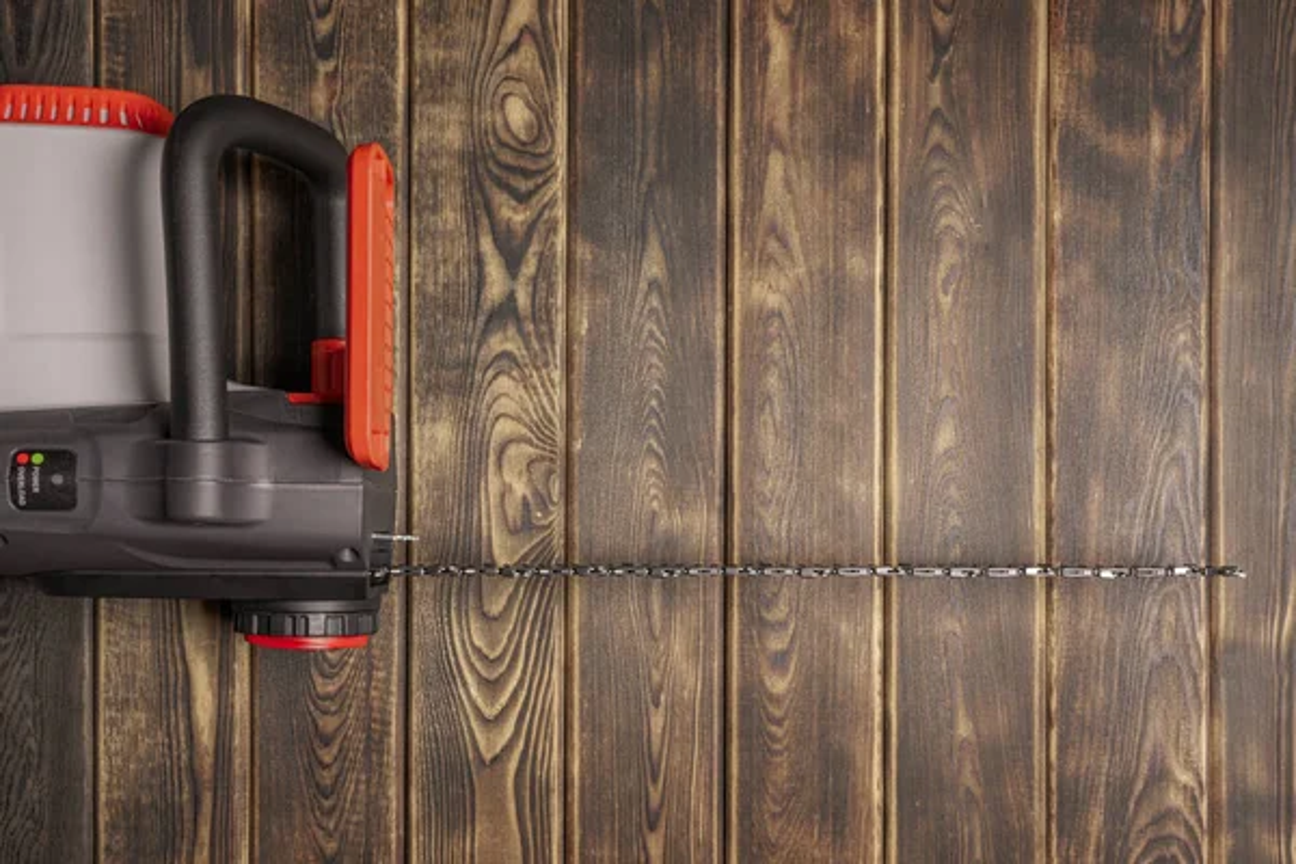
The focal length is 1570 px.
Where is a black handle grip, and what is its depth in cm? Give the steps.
Position in the image: (201, 243)
Edge pixels: (189, 437), (266, 104)
Size in the image = sqrt((266 - 189)^2 + (437 - 104)^2) = 342 px
Actual size ≈ 14.0 cm
Depth = focal length * actual size / size in the image = 1570 * 14.0 / 342 = 64.3 cm
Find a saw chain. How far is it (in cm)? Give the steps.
Position in the image: (795, 571)
Edge pixels: (381, 571), (1243, 577)
Size in the image = sqrt((1243 - 381)^2 + (577 - 571)^2) = 862 px
Actual size ≈ 39.6 cm
Depth = focal length * actual size / size in the image = 1570 * 39.6 / 862 = 72.1 cm
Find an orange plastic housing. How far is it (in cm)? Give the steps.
Position in the image: (372, 309)
Edge pixels: (368, 465), (372, 145)
Size in the image = sqrt((372 - 368)^2 + (465 - 145)^2) = 320 px
Actual size ≈ 13.3 cm
Depth = focal length * actual size / size in the image = 1570 * 13.3 / 320 = 65.3 cm
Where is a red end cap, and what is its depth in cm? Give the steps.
Position in the image: (307, 642)
Edge pixels: (245, 638), (368, 642)
Size in the image = sqrt((368 - 245)^2 + (642 - 638)^2) = 123 px
Actual size ≈ 5.4 cm
Depth = focal length * actual size / size in the image = 1570 * 5.4 / 123 = 68.9 cm
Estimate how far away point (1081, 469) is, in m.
0.735
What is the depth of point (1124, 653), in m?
0.733
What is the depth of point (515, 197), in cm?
73.7
